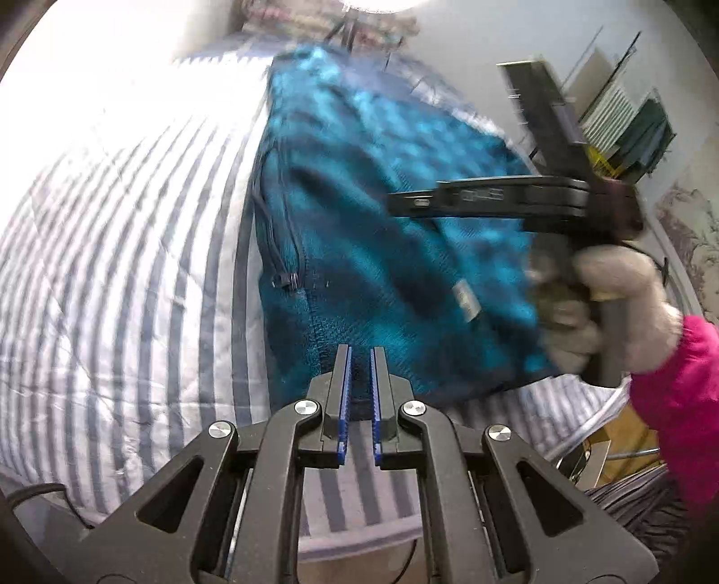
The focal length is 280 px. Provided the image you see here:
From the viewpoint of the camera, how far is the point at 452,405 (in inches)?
6.99

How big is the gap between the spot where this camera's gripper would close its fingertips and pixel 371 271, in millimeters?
65

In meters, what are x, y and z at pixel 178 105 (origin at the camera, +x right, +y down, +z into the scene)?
(-0.260, -0.259, 0.266)

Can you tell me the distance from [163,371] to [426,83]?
110.5cm

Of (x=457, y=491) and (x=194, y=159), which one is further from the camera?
(x=194, y=159)

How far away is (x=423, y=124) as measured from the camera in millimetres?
417

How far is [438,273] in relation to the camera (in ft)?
0.653

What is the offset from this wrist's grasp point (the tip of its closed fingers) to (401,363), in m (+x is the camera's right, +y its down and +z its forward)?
(0.026, 0.012, 0.032)

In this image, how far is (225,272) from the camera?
0.568 ft

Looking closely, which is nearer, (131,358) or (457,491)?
(457,491)

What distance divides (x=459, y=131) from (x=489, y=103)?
1756 millimetres

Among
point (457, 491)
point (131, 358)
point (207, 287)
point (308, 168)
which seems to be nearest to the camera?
point (457, 491)

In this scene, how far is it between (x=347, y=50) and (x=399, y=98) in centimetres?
19.9

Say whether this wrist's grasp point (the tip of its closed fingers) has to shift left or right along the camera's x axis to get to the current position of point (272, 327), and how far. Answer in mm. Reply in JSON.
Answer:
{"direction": "left", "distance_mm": 49}

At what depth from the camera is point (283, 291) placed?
0.151 meters

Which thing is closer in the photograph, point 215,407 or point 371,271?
point 215,407

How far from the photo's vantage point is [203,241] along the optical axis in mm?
176

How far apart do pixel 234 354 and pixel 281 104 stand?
27.0 centimetres

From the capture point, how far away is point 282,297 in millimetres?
150

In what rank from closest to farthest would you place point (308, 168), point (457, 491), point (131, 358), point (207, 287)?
point (457, 491)
point (131, 358)
point (207, 287)
point (308, 168)

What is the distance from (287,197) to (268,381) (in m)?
0.124

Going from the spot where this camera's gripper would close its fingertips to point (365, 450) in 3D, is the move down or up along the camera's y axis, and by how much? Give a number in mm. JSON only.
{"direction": "down", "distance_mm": 66}

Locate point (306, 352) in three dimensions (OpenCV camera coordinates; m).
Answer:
(-0.028, 0.034, 0.138)

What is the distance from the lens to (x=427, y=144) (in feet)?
1.209

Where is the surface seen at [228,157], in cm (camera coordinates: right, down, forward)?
(-12.9, -12.6, 22.8)

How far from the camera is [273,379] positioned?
151 mm

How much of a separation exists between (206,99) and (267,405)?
1.356 ft
